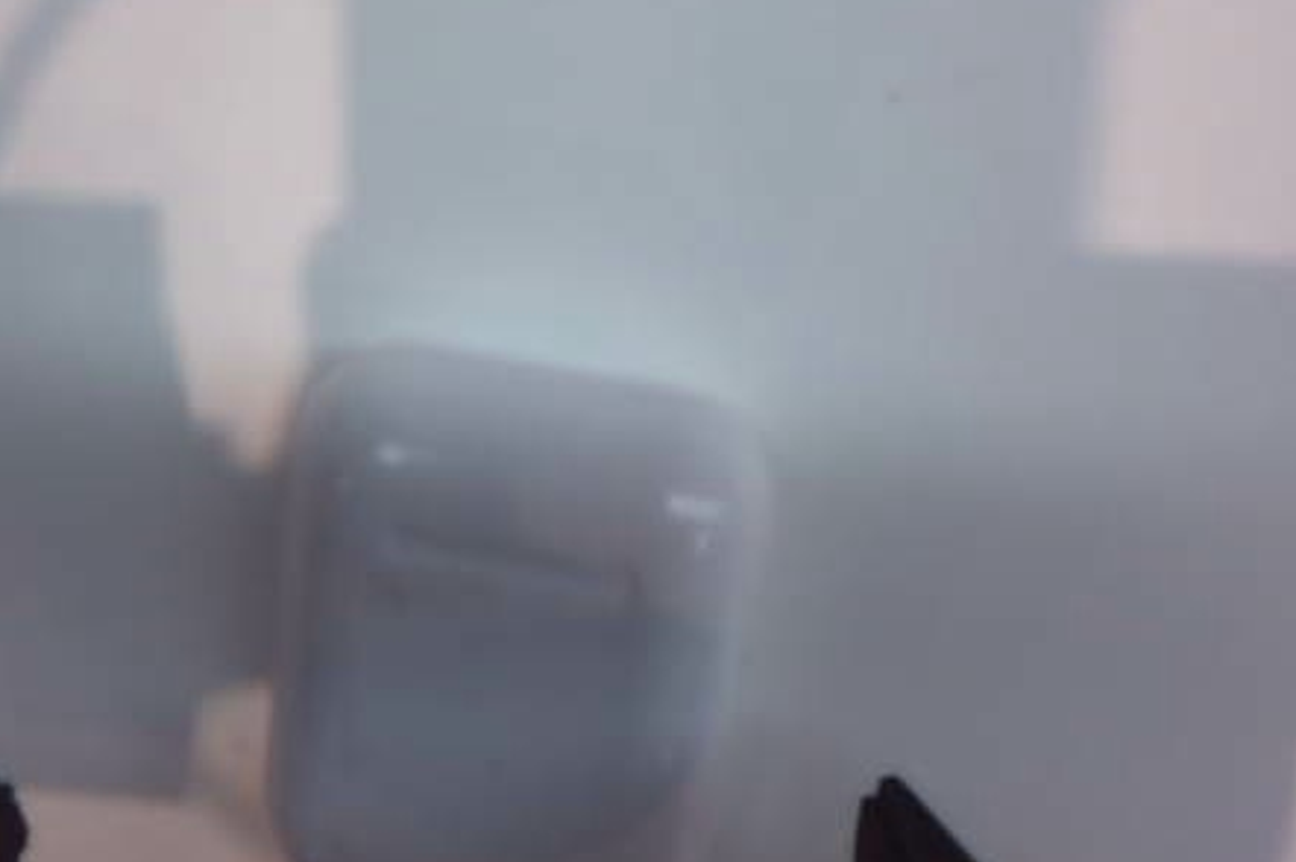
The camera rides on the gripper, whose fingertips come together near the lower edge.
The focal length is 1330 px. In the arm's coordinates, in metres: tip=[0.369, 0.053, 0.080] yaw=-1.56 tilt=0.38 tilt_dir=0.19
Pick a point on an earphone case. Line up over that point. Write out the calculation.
Earphone case: pixel (511, 637)
Going straight down, the gripper lands at: (502, 659)
Offset right in the picture ≈ 0.001 m
Offset up in the picture ≈ 0.001 m
Picture right, in the arm's axes = (cos(yaw), sin(yaw)) = (cos(-1.56), sin(-1.56)) = (0.011, -1.000)
Picture up, in the arm's axes = (-sin(yaw), cos(yaw)) = (1.000, 0.011)
Move = offset right × picture right + offset up × picture up = 0.001 × (0.011, -1.000) + 0.001 × (1.000, 0.011) = (0.001, -0.001) m
New position = tip + move = (0.369, 0.053) + (0.001, -0.001) = (0.370, 0.052) m
Distance to move = √(0.001² + (-0.001)²) = 0.001 m
Lined up to begin with (within 0.02 m)? 0.001 < 0.02, so yes
